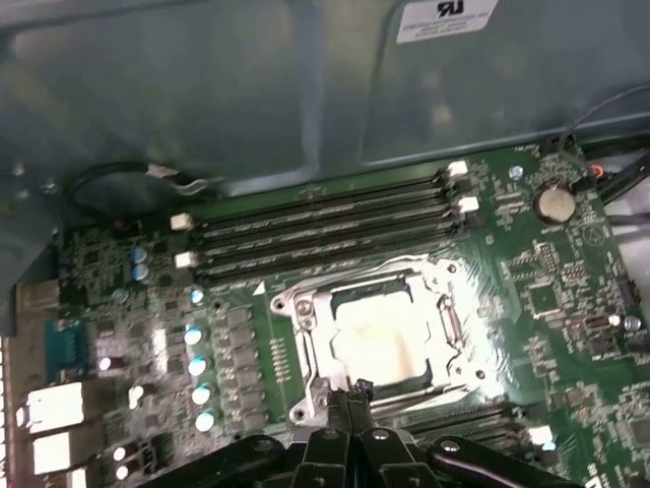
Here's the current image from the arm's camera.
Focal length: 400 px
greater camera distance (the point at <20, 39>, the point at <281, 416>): point at <281, 416>
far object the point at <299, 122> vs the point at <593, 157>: point at <593, 157>
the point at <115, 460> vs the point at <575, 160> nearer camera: point at <115, 460>
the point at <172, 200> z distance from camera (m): 0.217
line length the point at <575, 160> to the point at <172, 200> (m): 0.232
